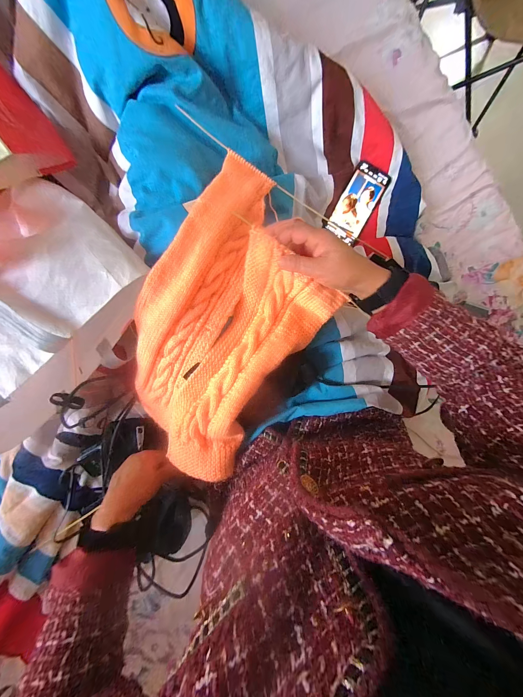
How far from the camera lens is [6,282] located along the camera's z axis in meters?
0.295

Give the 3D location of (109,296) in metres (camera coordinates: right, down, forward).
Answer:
(-0.188, -0.064, 0.294)

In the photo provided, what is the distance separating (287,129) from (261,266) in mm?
295

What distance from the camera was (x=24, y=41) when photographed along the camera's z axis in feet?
1.009

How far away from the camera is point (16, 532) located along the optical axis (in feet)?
1.436

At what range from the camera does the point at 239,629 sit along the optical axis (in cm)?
15.4

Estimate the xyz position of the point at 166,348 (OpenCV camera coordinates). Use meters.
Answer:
(-0.133, 0.000, 0.336)

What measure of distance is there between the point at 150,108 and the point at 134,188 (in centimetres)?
11.1

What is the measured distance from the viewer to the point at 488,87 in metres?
0.901

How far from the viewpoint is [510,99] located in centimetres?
134.1

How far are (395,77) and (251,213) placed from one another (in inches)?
17.41

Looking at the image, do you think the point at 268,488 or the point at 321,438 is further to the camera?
the point at 321,438

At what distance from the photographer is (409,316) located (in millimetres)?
280

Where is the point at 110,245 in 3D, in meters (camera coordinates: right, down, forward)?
(-0.201, -0.137, 0.318)

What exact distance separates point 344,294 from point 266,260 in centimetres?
12.3

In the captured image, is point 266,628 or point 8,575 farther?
point 8,575

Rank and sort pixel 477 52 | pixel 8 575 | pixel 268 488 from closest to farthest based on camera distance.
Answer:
pixel 268 488 → pixel 8 575 → pixel 477 52

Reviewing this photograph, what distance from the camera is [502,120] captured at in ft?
4.559

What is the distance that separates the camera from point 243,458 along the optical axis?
36.2cm

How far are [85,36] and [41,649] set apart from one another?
70.4 cm

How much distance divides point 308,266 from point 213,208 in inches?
5.99

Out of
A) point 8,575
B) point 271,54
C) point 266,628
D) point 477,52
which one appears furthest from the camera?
point 477,52

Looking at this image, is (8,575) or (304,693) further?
(8,575)
